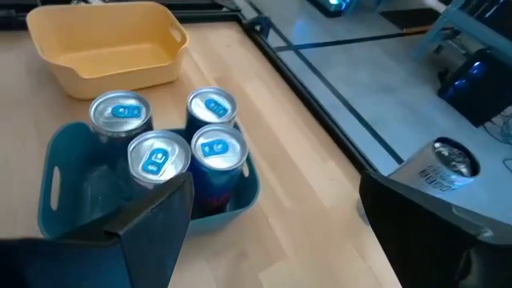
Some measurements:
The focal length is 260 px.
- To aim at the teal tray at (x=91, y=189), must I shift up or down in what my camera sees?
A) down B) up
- A
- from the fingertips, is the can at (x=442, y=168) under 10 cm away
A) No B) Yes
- A
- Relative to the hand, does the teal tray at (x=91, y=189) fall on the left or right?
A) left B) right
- A
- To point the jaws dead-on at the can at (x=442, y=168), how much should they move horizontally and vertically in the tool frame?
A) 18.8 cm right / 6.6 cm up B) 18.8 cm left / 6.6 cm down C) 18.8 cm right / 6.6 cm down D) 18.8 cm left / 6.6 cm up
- C
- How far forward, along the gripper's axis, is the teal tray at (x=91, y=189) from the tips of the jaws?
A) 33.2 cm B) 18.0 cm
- B
